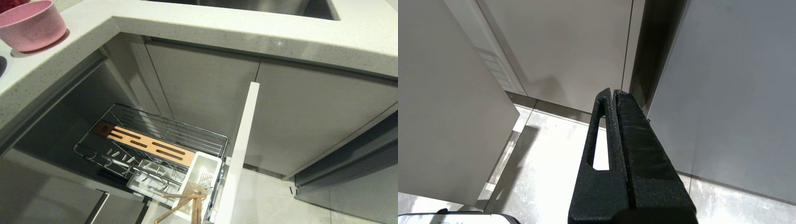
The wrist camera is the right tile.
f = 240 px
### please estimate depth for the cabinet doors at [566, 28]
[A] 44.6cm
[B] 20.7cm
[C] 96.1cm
A

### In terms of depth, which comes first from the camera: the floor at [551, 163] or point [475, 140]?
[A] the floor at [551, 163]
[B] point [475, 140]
B

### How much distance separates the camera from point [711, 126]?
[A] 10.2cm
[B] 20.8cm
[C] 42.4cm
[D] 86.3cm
C

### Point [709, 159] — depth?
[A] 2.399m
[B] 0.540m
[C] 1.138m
B

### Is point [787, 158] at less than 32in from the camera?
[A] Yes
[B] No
A

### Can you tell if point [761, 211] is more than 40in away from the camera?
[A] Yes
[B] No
B

